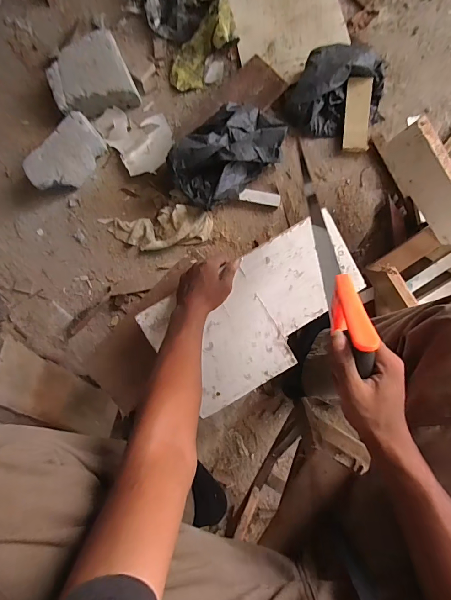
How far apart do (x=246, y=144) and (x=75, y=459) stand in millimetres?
724

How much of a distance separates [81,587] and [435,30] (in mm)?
1224

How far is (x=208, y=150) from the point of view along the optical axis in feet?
2.65

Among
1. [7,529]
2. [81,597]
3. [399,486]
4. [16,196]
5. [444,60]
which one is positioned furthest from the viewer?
[16,196]

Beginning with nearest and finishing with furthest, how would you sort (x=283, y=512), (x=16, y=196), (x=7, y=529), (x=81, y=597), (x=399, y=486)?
(x=81, y=597), (x=7, y=529), (x=399, y=486), (x=283, y=512), (x=16, y=196)

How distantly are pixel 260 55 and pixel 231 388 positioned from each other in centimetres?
83.5

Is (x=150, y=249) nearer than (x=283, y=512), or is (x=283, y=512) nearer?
(x=283, y=512)

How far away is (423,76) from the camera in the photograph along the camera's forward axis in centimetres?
87.0

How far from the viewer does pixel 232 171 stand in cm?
85.6

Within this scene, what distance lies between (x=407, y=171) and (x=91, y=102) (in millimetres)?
782

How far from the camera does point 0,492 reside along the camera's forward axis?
11.12 inches

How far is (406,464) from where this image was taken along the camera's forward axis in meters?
0.34

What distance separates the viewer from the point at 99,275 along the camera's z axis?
3.073ft

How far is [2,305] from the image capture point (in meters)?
0.96

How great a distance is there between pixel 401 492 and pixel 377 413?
0.259 ft

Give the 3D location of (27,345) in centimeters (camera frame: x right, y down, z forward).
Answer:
(-52.1, 12.1, 93.8)

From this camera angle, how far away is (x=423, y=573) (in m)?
0.33

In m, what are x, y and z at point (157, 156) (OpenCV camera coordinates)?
(-0.177, -0.373, 0.923)

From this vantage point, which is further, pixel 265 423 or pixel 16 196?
pixel 16 196

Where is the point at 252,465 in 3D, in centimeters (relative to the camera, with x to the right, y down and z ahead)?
(6.8, 41.9, 90.0)

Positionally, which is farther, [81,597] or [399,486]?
[399,486]

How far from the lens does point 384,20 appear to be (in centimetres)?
88.9

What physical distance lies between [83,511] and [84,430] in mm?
646
